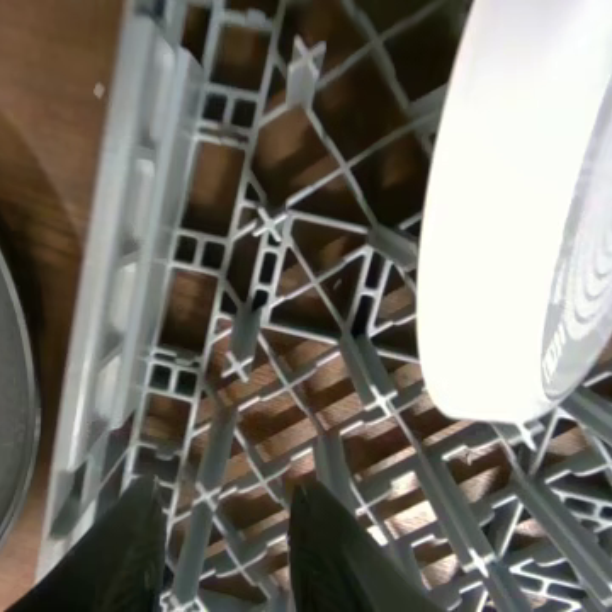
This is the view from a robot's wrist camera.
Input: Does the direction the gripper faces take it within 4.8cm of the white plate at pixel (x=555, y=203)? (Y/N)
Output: N
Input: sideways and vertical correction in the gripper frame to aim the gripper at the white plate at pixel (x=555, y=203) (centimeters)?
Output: right by 6.4cm, up by 4.5cm
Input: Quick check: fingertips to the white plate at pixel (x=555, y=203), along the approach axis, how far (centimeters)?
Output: ~3.4cm
